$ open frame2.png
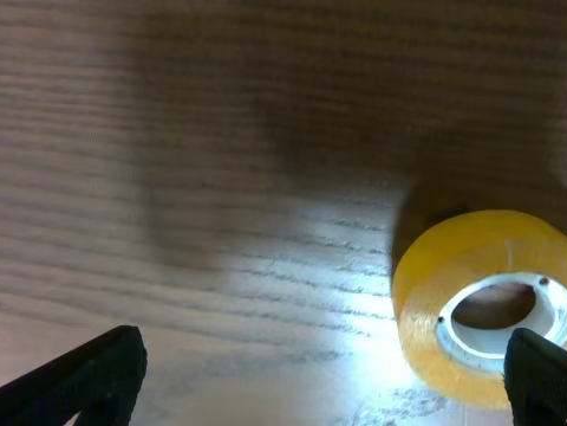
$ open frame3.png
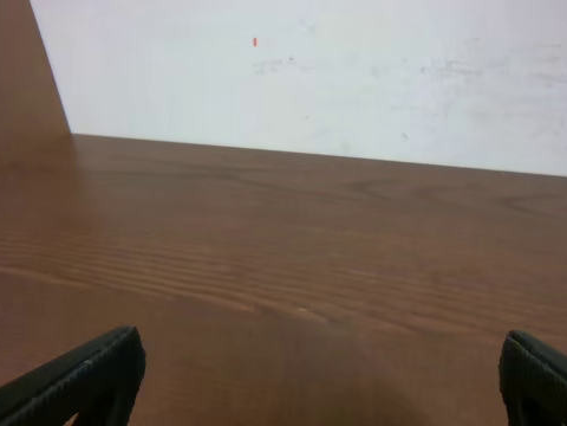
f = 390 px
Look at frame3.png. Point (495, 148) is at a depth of 54.2 centimeters.
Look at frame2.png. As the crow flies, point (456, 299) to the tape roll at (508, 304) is 3.1 centimeters.
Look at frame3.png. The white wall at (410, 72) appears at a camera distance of 52.0 centimeters.
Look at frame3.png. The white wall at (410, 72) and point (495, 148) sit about 17.1 centimeters from each other.
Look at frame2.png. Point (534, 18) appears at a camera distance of 8.5 centimeters.
